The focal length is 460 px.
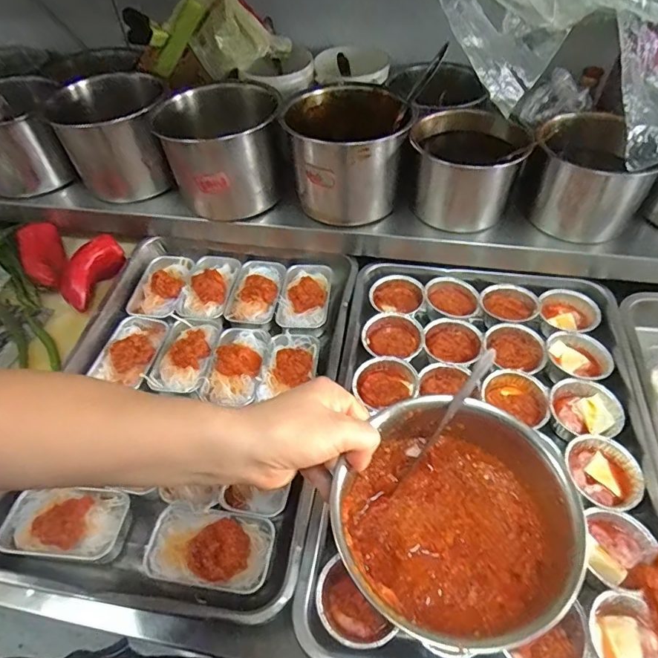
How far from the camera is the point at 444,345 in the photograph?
601 mm

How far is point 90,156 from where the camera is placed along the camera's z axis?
74.4 cm

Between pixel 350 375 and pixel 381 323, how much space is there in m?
0.10

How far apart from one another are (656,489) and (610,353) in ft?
0.56

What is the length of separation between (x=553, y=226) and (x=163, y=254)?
57.7 centimetres

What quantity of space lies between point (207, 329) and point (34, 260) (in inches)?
11.66

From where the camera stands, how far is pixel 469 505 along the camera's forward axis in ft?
1.15

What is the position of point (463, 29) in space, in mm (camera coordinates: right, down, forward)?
(105, -233, 366)

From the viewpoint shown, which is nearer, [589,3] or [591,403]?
[589,3]

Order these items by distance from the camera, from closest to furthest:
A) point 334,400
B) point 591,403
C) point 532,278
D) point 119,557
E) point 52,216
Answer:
point 334,400 → point 119,557 → point 591,403 → point 532,278 → point 52,216

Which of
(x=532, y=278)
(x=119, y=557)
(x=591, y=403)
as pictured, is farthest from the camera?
(x=532, y=278)

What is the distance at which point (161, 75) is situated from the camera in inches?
30.33

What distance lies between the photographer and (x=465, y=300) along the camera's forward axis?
2.113 ft

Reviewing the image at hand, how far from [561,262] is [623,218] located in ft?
0.31

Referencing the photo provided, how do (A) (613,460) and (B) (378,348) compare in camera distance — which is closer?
(A) (613,460)

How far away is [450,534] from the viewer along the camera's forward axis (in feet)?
1.08

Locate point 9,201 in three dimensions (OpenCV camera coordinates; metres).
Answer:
(-0.510, -0.203, 0.755)

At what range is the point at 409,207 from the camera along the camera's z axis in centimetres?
66.0

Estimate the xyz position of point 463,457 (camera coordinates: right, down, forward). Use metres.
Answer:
(0.109, 0.104, 0.371)

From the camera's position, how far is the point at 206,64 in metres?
0.73

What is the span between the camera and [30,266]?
69.0 centimetres

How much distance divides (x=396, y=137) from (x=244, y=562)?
51.3 cm

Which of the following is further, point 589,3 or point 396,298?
point 396,298
